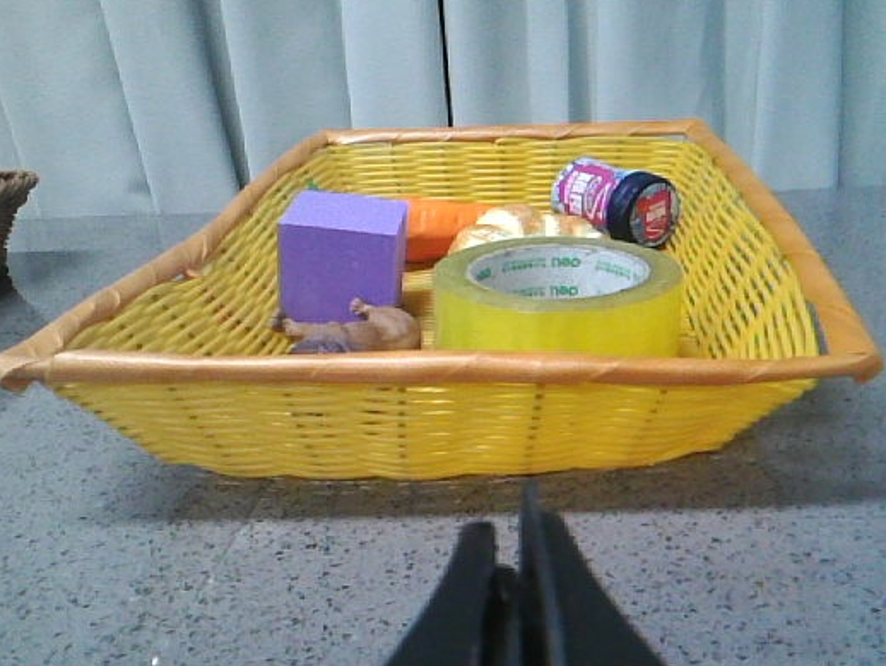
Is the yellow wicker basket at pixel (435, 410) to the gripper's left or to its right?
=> left
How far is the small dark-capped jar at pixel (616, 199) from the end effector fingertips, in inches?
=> 17.0
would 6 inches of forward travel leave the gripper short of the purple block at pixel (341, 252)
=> yes
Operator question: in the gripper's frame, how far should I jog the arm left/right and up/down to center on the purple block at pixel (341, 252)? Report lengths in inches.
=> left by 3.4, down by 1.3
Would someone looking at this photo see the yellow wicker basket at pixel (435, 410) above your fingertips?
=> yes
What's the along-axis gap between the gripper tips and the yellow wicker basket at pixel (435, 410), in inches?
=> 6.5
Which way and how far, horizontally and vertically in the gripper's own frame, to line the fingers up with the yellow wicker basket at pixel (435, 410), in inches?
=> left by 1.0, down by 1.9
